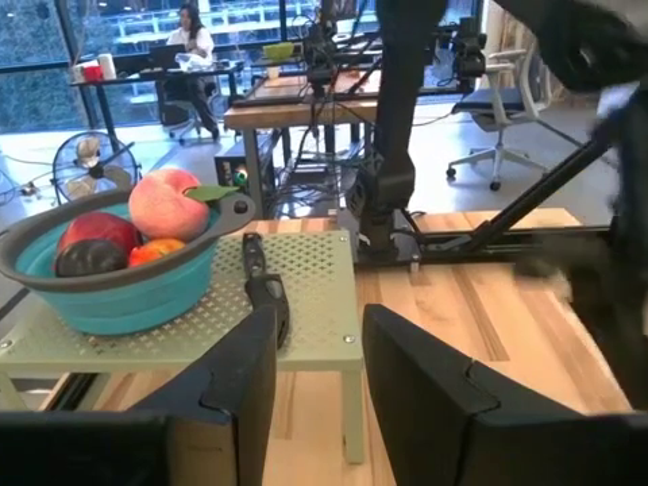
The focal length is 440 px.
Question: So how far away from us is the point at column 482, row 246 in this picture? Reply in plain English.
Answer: Its depth is about 69.7 cm.

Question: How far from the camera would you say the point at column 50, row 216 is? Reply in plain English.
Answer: Around 41.2 cm.

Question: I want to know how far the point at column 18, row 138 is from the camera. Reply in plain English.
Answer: I'd estimate 443.7 cm.

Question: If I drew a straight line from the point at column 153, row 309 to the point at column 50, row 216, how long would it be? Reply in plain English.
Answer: They're about 17.0 cm apart.

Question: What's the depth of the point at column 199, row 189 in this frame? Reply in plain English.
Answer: Around 40.5 cm.

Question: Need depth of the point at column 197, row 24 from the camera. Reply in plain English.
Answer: Roughly 377.9 cm from the viewpoint.

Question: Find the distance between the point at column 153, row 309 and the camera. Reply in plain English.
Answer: Somewhere near 34.3 cm.

